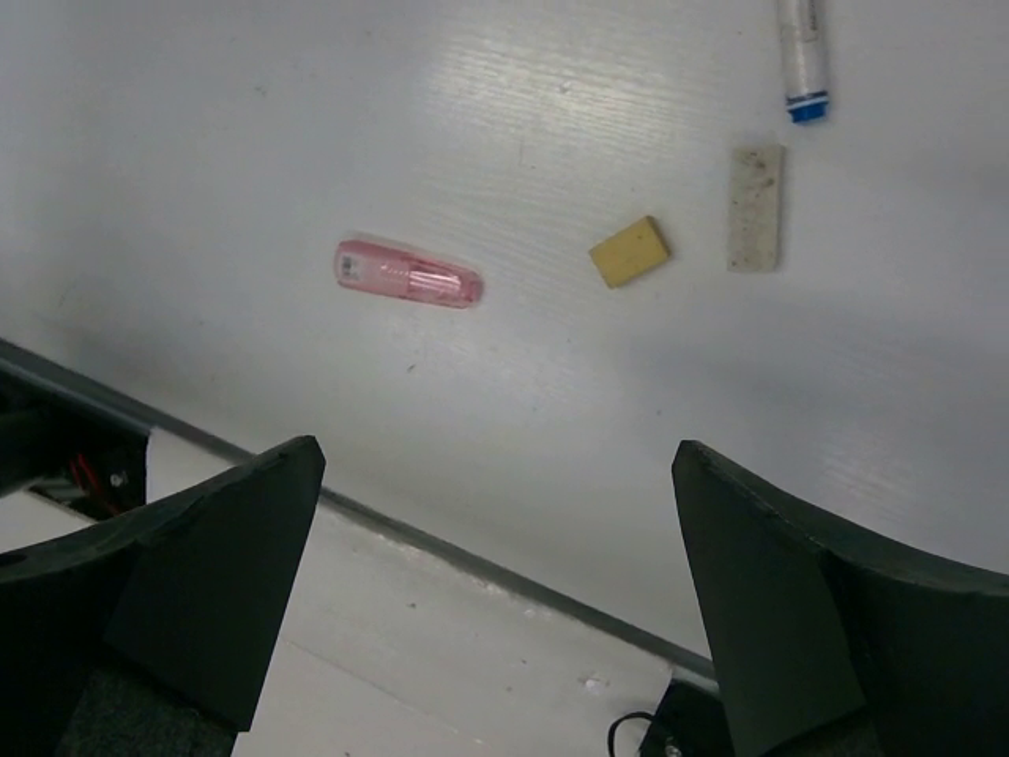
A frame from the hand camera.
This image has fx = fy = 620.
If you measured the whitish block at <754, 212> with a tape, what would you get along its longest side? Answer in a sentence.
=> The object referred to as the whitish block at <754, 212> is roughly 5.3 centimeters long.
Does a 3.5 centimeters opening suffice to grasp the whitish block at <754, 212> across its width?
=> yes
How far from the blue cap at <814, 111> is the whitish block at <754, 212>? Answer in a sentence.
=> In the real scene, the whitish block at <754, 212> and the blue cap at <814, 111> are separated by 4.5 centimeters, point to point.
